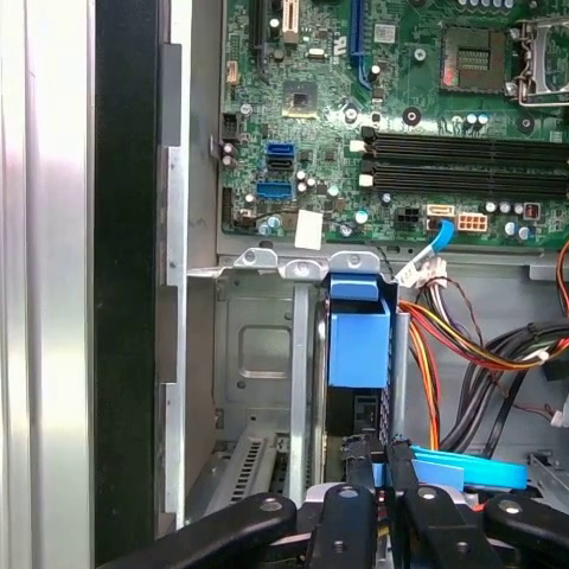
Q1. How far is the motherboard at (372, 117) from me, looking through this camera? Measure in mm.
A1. 305mm

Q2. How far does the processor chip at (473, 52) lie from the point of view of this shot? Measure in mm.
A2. 307mm

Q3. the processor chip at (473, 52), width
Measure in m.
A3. 0.041m

